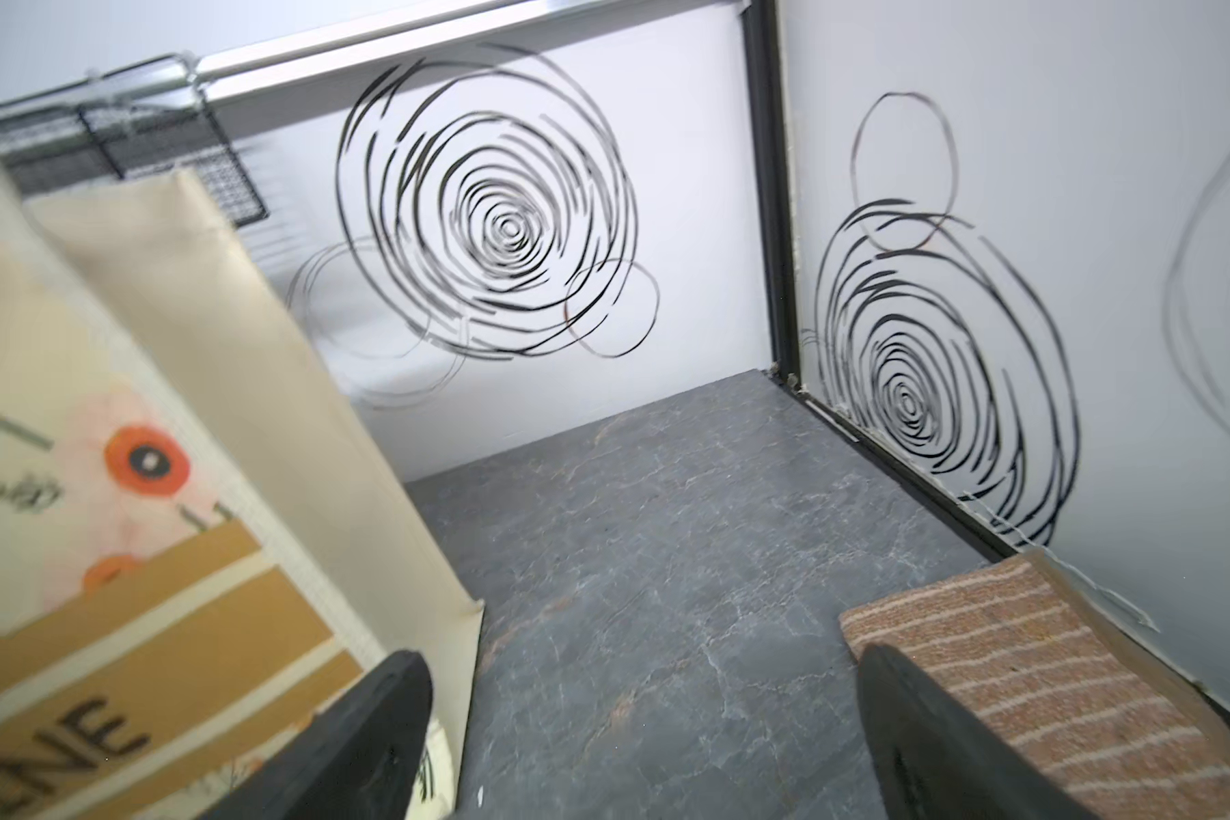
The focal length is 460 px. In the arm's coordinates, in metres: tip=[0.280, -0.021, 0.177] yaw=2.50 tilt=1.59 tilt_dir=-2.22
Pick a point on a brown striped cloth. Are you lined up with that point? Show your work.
Brown striped cloth: at (1029, 639)
Spot straight below the gripper: below the image
Error right in the image ≈ 0.167 m
Error up in the image ≈ 0.104 m
Image right, in the arm's axes = (cos(yaw), sin(yaw)) = (cos(2.50), sin(2.50)) = (-0.801, 0.598)
Image up, in the arm's axes = (-sin(yaw), cos(yaw)) = (-0.598, -0.801)
Move = error right × image right + error up × image up = 0.167 × (-0.801, 0.598) + 0.104 × (-0.598, -0.801) = (-0.196, 0.017) m
Target = tip + move = (0.280, -0.021) + (-0.196, 0.017) = (0.084, -0.004) m
Distance to move = √((-0.196)² + 0.017²) = 0.197 m
Lined up (within 0.02 m)? 0.197 ≥ 0.02, so no
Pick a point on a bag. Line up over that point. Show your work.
Bag: at (143, 497)
Spot straight below the gripper: below the image
Error right in the image ≈ -0.189 m
Error up in the image ≈ 0.077 m
Image right, in the arm's axes = (cos(yaw), sin(yaw)) = (cos(2.50), sin(2.50)) = (-0.801, 0.598)
Image up, in the arm's axes = (-sin(yaw), cos(yaw)) = (-0.598, -0.801)
Move = error right × image right + error up × image up = -0.189 × (-0.801, 0.598) + 0.077 × (-0.598, -0.801) = (0.105, -0.175) m
Target = tip + move = (0.280, -0.021) + (0.105, -0.175) = (0.385, -0.196) m
Distance to move = √(0.105² + (-0.175)²) = 0.204 m
Lined up already (within 0.02 m)? 0.204 ≥ 0.02, so no
